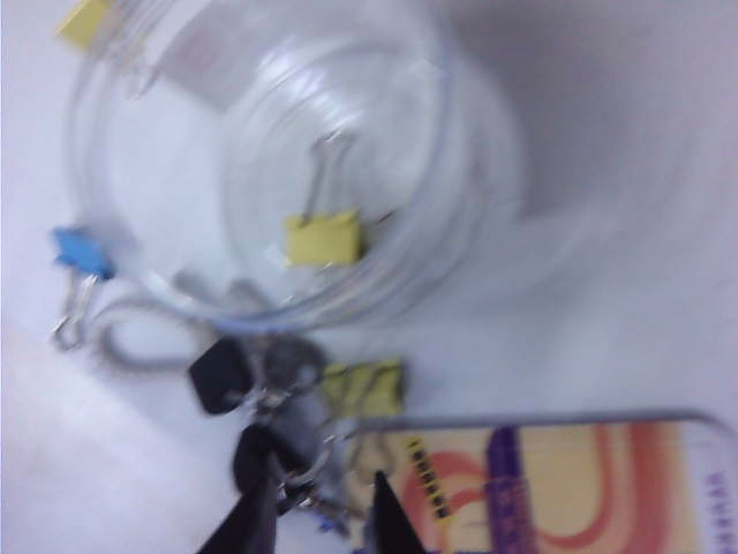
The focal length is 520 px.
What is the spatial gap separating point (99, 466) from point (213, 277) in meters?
0.086

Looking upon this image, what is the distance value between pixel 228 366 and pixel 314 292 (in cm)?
3.7

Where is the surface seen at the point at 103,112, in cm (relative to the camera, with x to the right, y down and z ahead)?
(-11.2, -6.7, 21.7)

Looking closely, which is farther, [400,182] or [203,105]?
[203,105]

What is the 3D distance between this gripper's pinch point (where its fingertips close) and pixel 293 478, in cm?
7.6

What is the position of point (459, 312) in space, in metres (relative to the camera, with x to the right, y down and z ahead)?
(0.027, 0.012, 0.166)

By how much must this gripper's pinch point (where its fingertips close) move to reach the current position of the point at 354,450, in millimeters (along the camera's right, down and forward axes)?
(2, 19, 72)

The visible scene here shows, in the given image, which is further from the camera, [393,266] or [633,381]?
[393,266]

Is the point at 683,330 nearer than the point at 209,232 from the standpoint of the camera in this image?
Yes

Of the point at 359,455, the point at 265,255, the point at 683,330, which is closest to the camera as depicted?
the point at 683,330

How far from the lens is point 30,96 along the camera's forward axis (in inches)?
9.08

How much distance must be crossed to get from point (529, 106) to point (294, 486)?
5.53 inches

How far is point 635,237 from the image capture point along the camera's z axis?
153 mm

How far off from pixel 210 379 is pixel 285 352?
26mm

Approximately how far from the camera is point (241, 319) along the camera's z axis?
7.11 inches

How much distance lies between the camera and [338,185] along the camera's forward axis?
0.593 ft

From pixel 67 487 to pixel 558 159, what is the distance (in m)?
0.218

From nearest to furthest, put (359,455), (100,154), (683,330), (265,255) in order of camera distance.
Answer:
(683,330)
(359,455)
(265,255)
(100,154)

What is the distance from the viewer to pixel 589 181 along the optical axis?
158mm

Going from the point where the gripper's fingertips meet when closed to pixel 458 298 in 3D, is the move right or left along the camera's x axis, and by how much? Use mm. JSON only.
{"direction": "right", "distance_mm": 35}

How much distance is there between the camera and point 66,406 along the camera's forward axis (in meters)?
0.210

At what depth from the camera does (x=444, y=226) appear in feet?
0.555

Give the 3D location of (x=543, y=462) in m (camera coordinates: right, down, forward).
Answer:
(0.048, 0.054, 0.151)

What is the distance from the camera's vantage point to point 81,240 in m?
0.202

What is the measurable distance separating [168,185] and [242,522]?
0.155 metres

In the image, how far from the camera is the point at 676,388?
14.6 cm

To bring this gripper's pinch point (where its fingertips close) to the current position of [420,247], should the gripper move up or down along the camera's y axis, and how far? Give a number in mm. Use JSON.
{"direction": "up", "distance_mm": 46}
